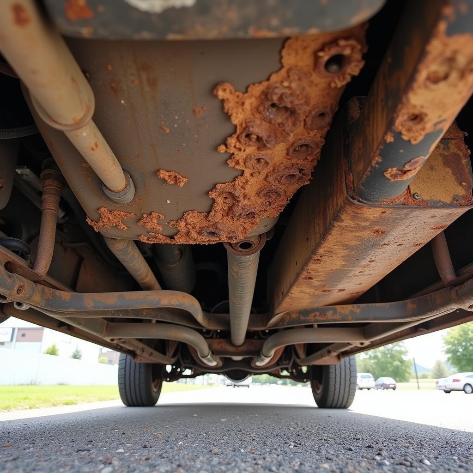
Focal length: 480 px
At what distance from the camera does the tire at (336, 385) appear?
The estimated depth of the tire at (336, 385) from the camera is 2.51 m.
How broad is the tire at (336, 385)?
The true width of the tire at (336, 385) is 0.23 m.
